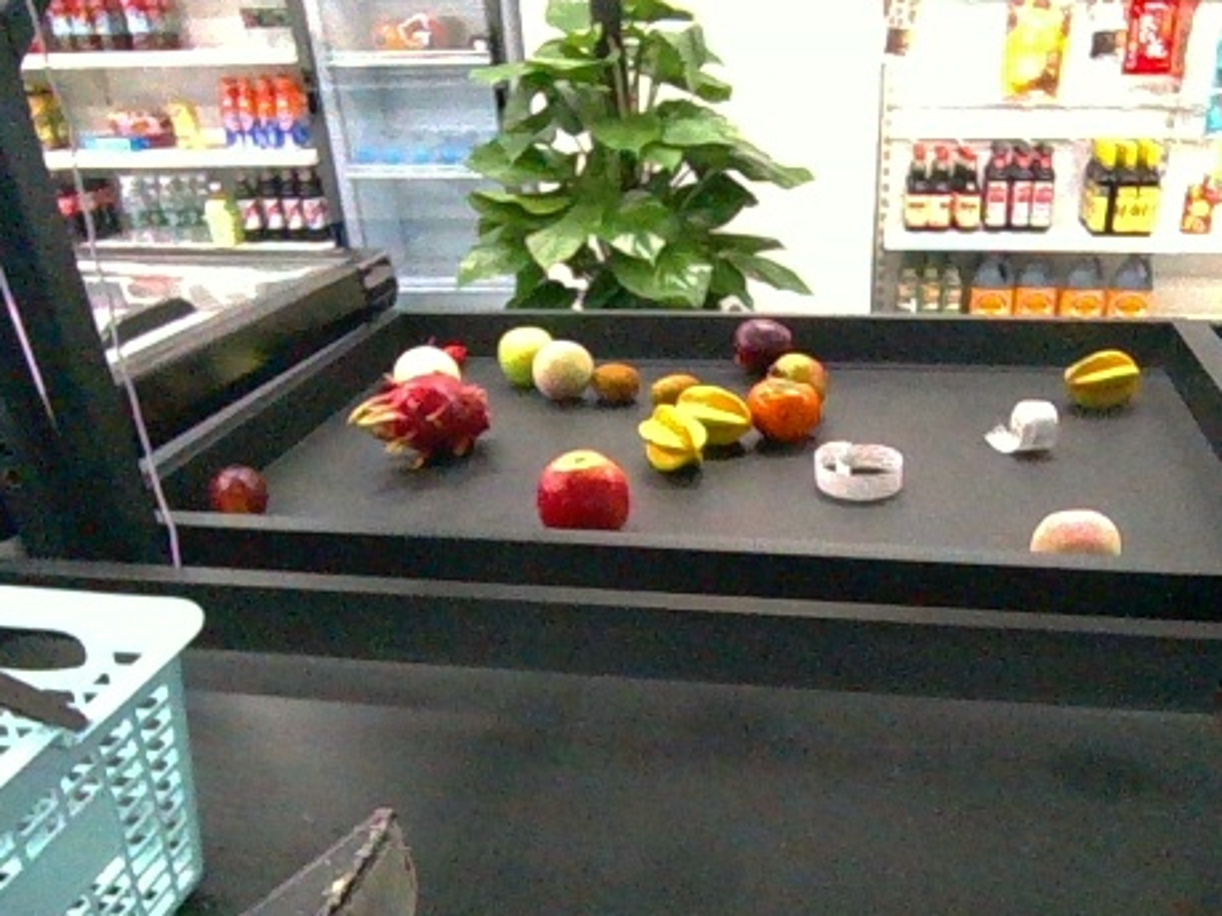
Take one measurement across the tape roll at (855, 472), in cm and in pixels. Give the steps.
Actual span ≈ 9.3 cm
Opposite edges: (815, 472), (901, 472)
Span in pixels = 901 - 815 = 86 px
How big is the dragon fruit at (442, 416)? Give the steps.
Actual span ≈ 14.5 cm
Opposite edges: (361, 426), (488, 412)
Span in pixels = sqrt((488 - 361)^2 + (426 - 412)^2) = 128 px
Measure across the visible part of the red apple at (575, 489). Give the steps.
Actual span ≈ 8.9 cm
Opposite edges: (539, 489), (629, 489)
Span in pixels = 629 - 539 = 90 px
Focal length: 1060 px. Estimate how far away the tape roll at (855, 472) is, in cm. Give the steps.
Distance from the camera = focal length * actual span / span in pixels = 1060 * 9.3 / 86 = 114.6 cm
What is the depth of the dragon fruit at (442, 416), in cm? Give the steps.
Distance from the camera = focal length * actual span / span in pixels = 1060 * 14.5 / 128 = 120.1 cm
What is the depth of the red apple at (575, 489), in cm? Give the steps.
Distance from the camera = focal length * actual span / span in pixels = 1060 * 8.9 / 90 = 104.8 cm
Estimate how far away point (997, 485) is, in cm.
115.4
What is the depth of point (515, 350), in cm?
143.7
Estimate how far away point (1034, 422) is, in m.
1.219
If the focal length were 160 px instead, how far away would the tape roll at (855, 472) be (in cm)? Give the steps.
Distance from the camera = focal length * actual span / span in pixels = 160 * 9.3 / 86 = 17.3 cm
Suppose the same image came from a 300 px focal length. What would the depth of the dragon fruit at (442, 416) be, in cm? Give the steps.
Distance from the camera = focal length * actual span / span in pixels = 300 * 14.5 / 128 = 34.0 cm
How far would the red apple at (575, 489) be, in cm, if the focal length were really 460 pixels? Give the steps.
Distance from the camera = focal length * actual span / span in pixels = 460 * 8.9 / 90 = 45.5 cm
